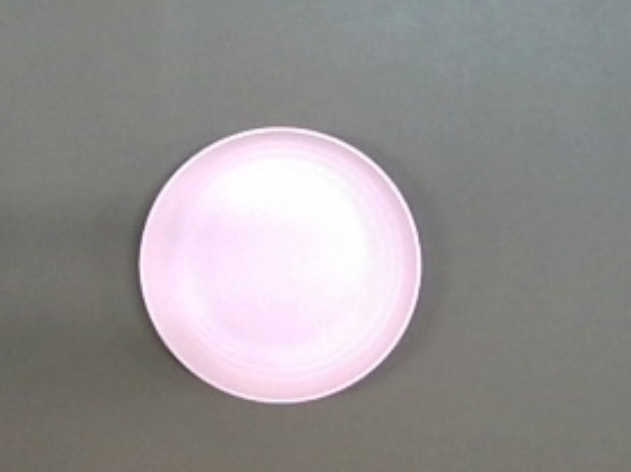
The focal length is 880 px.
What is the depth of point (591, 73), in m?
0.610
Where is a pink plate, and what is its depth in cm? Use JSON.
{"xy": [281, 240], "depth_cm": 62.8}
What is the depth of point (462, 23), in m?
0.608
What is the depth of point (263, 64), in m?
0.617
